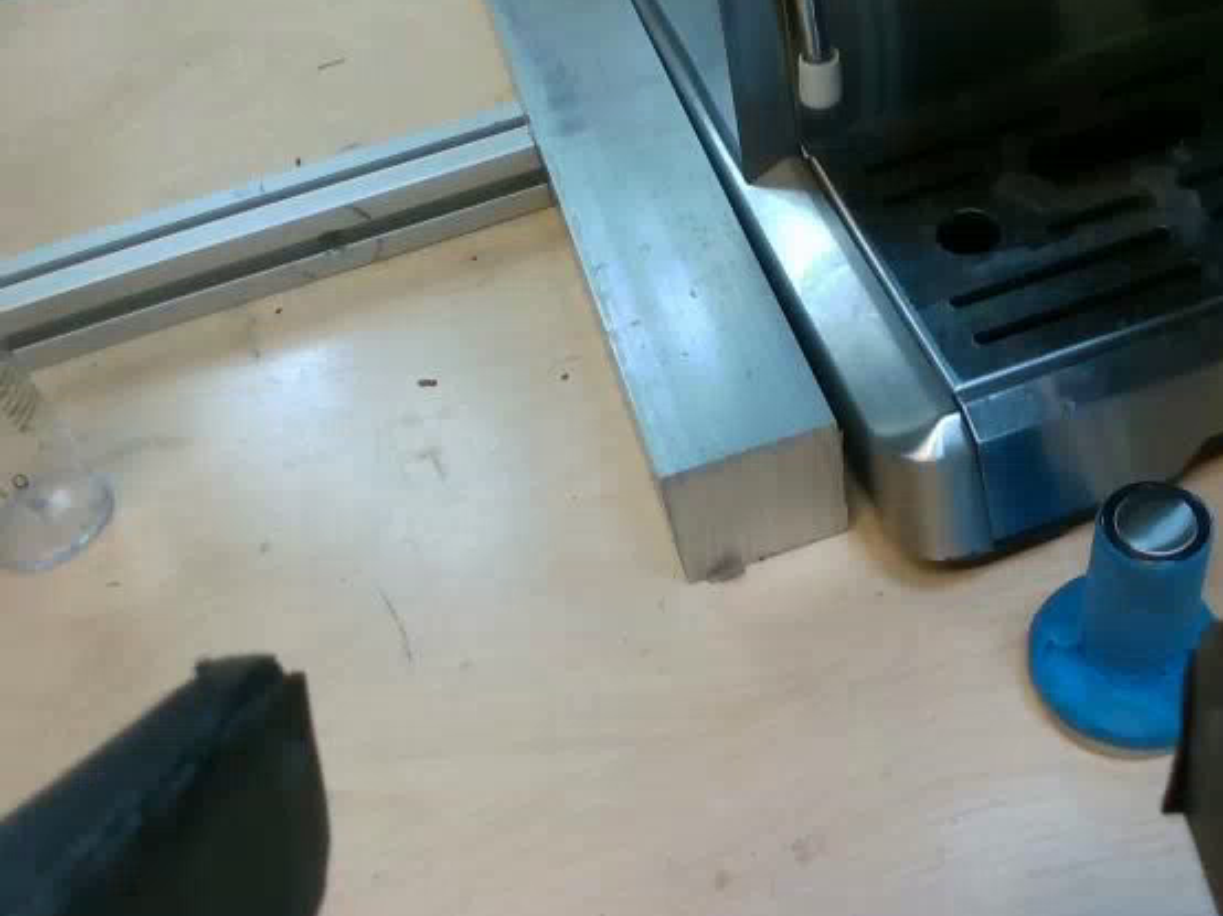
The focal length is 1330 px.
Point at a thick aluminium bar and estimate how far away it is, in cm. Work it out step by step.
Pixel: (663, 270)
Opposite edges: (568, 230), (716, 178)
Size in pixels = √((716 − 568)² + (230 − 178)²) = 157 px
Real size ≈ 5.0 cm
Depth = focal length × real size / size in pixels = 1330 × 5.0 / 157 = 42.4 cm
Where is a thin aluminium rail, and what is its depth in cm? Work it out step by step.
Pixel: (266, 226)
Opposite edges: (249, 189), (281, 290)
Size in pixels = √((281 − 249)² + (290 − 189)²) = 106 px
Real size ≈ 3.8 cm
Depth = focal length × real size / size in pixels = 1330 × 3.8 / 106 = 47.7 cm
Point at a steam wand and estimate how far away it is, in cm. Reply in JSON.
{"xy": [809, 5], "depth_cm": 38.1}
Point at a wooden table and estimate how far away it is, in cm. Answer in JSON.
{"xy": [442, 601], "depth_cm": 40.1}
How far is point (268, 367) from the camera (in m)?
0.48
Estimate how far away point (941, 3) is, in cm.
40.5
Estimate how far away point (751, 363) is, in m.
0.37
